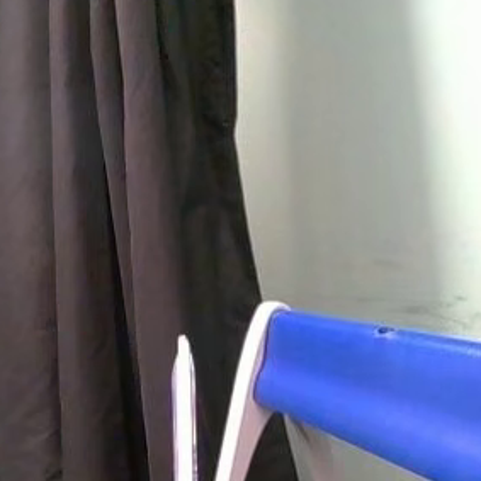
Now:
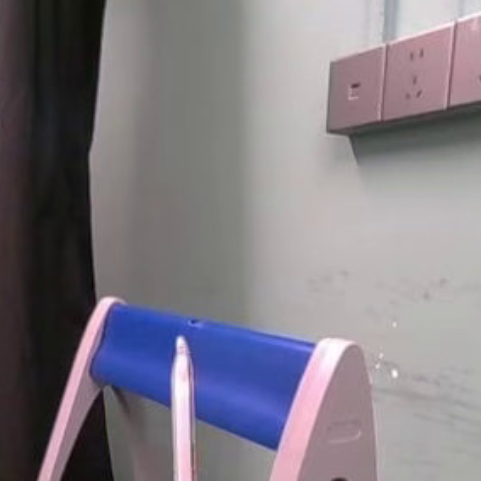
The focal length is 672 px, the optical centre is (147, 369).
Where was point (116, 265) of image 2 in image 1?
[277, 246]
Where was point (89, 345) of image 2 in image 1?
[250, 365]
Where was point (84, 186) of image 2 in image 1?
[232, 166]
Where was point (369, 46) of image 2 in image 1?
out of view
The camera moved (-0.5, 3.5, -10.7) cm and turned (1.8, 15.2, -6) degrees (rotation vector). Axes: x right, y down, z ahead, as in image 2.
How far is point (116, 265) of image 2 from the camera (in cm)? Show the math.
Same point in image 1: (277, 246)
Lens distortion: small
Corrected for the turn = (277, 246) rotated by (-1.8, -15.2, 6) degrees = (108, 274)
Disparity in y = 274 - 265 = 9 px, too small to triangulate
Estimated depth: about 137.3 cm
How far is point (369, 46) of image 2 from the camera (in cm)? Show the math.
Same point in image 1: out of view, so can't triangulate
Estimated depth: about 80.6 cm
